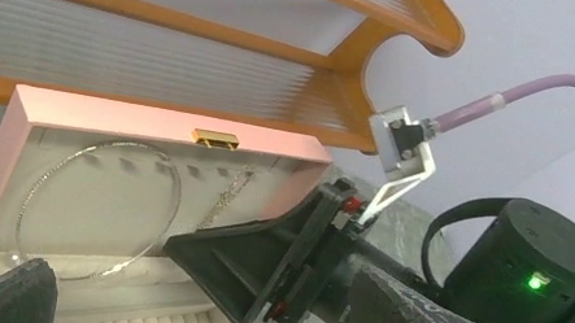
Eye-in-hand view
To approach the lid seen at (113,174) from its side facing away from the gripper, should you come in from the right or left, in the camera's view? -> left
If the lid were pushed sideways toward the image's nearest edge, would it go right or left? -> left
